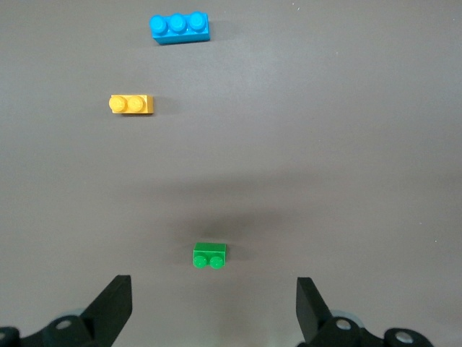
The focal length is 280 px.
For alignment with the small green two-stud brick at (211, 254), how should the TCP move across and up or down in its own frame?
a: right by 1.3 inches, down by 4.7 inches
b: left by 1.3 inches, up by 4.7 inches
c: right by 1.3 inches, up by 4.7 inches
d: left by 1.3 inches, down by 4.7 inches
d
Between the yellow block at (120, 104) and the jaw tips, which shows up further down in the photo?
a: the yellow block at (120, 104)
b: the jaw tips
b
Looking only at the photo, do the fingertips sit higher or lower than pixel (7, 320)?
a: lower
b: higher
b
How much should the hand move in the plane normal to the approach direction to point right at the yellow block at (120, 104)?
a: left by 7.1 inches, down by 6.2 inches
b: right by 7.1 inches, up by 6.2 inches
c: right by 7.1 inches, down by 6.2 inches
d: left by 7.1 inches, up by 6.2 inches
d
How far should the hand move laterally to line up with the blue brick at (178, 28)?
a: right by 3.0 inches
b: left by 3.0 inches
b
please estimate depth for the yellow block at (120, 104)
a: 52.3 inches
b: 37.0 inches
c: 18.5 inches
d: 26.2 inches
c
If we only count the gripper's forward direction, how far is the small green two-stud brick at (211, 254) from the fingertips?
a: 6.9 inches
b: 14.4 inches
b
